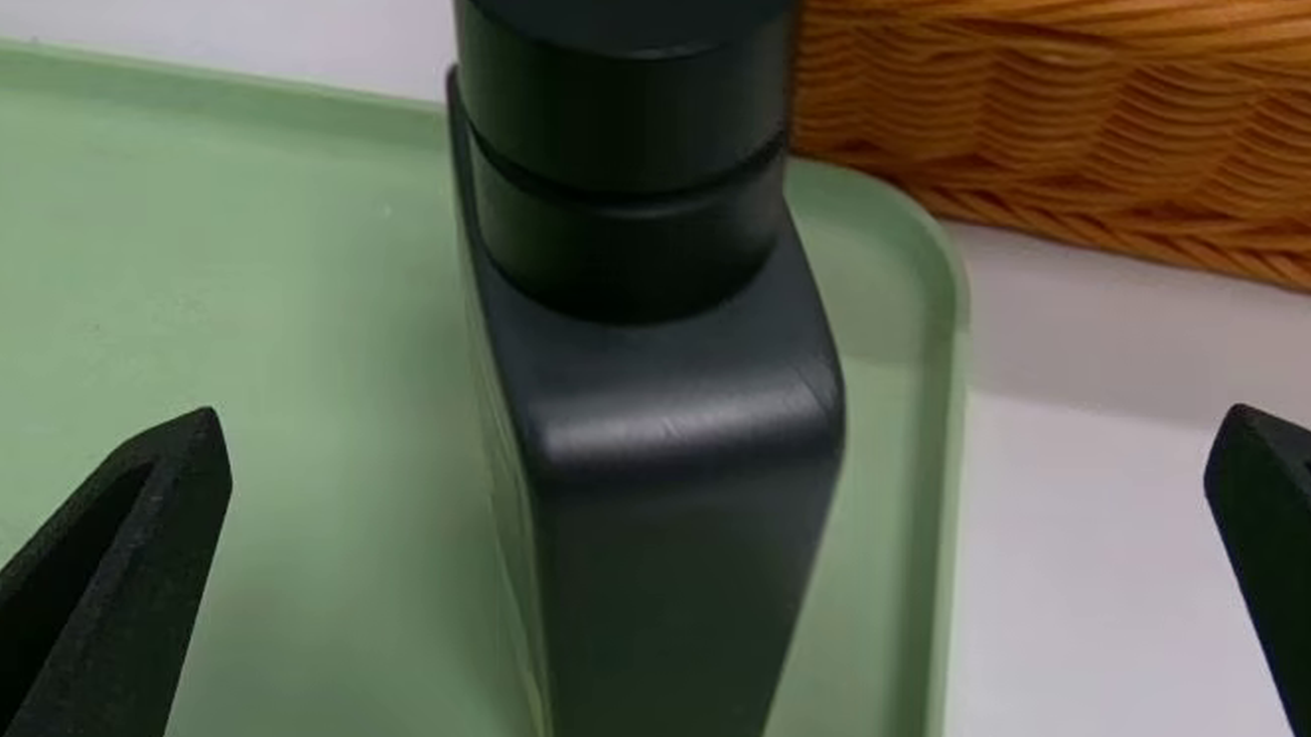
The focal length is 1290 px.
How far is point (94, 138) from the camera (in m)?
0.292
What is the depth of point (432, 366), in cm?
26.0
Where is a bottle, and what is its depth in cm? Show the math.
Location: (658, 360)
Edges: (470, 295), (806, 268)
Size in the image = √((806 - 470)² + (295 - 268)²) = 337 px
Real size ≈ 3.6 cm
Depth = focal length · real size / size in the image = 1290 · 3.6 / 337 = 13.8 cm
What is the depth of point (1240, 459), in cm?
11.5
